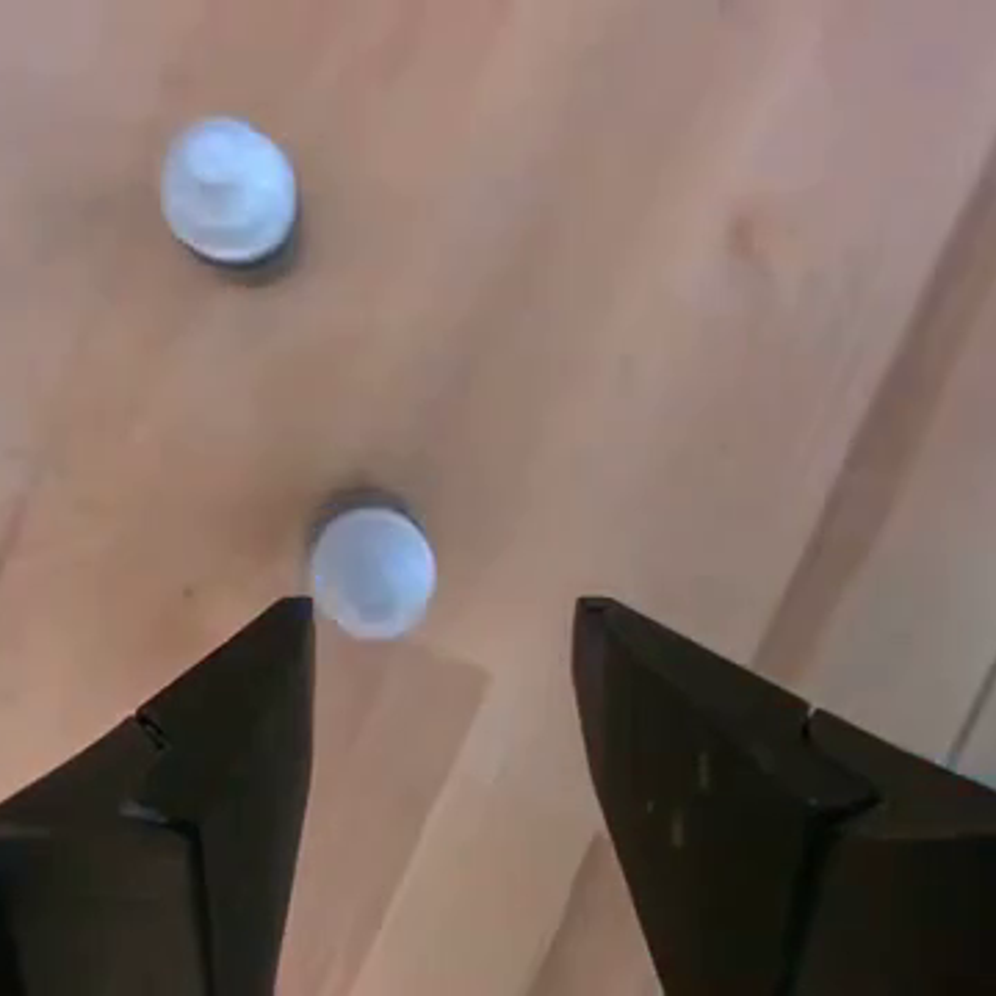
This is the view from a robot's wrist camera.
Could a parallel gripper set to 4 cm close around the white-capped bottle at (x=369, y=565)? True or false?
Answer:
True
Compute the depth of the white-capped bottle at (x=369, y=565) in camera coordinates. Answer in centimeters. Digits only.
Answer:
12.5
